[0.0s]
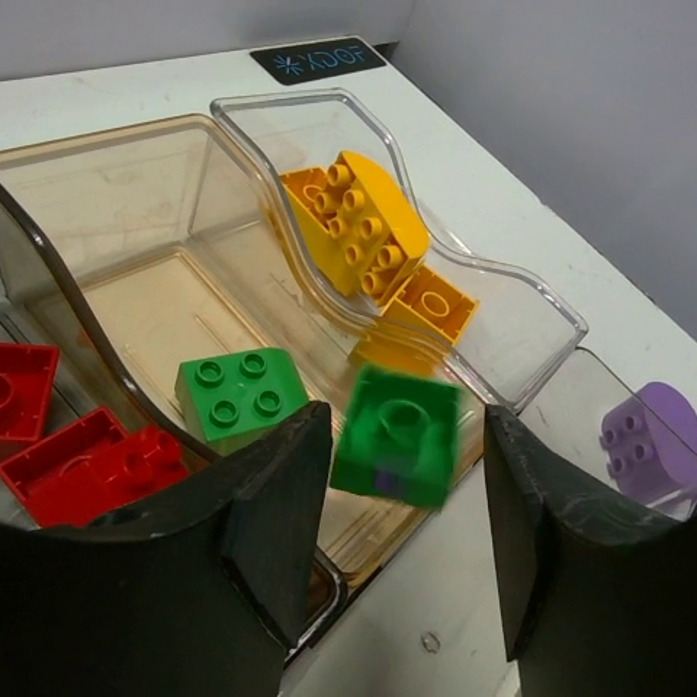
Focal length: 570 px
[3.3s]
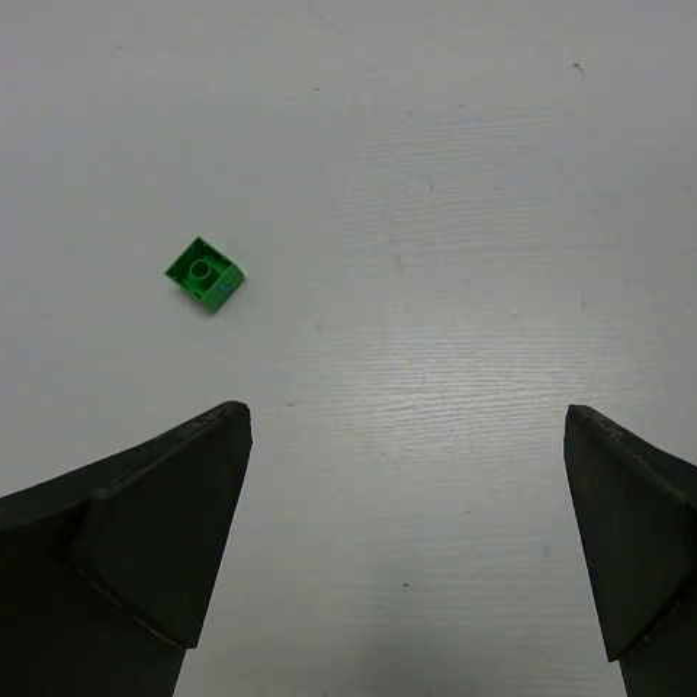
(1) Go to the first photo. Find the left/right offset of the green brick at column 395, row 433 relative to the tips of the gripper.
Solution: 0.2 centimetres to the left
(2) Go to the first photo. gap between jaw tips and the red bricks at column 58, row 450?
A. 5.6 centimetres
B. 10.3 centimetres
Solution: B. 10.3 centimetres
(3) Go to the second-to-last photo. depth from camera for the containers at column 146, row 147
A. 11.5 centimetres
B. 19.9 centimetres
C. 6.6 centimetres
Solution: B. 19.9 centimetres
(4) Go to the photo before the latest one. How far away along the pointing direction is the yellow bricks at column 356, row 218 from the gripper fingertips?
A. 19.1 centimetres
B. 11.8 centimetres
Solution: B. 11.8 centimetres
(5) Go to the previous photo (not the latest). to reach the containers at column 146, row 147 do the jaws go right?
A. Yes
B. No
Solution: B. No
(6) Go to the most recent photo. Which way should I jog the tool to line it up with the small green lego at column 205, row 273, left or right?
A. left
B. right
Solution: A. left
